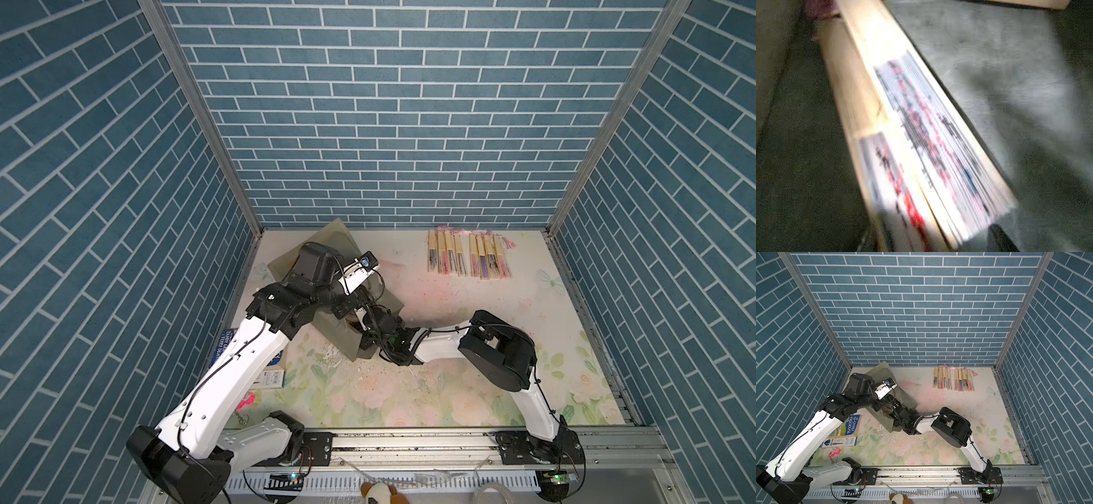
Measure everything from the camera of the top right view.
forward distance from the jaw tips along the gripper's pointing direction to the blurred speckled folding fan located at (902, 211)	0.006 m
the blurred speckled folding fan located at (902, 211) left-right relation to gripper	Left
